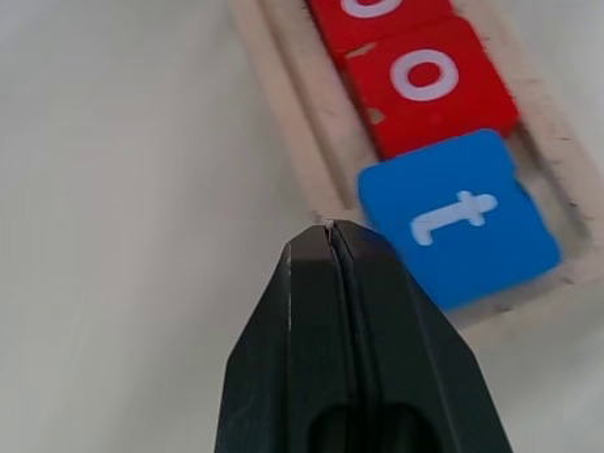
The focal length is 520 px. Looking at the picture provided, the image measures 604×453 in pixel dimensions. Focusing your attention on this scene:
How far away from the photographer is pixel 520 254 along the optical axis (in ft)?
0.317

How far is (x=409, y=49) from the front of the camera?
113 mm

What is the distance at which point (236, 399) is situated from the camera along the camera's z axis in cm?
6.3

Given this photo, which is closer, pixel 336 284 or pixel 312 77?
pixel 336 284

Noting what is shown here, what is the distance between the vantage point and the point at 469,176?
10.1 cm

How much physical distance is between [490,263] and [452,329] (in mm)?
31

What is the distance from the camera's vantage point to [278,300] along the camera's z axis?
73 millimetres

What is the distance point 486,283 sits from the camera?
0.096 metres

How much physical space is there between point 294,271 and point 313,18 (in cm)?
7.4

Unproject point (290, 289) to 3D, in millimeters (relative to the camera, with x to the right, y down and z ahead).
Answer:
(-2, 9, 73)

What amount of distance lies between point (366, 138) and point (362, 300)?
0.180 feet

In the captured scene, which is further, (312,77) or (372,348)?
(312,77)

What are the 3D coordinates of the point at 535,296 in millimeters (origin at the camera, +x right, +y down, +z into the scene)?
(47, 14, 104)

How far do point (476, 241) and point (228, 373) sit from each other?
0.175ft

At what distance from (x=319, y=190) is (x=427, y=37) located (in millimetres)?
42

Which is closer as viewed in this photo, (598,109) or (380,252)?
(380,252)

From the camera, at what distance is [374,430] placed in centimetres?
6.0

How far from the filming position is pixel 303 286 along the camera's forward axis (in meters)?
0.073

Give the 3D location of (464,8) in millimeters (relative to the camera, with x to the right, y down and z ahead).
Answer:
(40, -53, 123)

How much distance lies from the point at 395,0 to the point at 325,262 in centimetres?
7.2

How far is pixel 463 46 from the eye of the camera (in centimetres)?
11.1
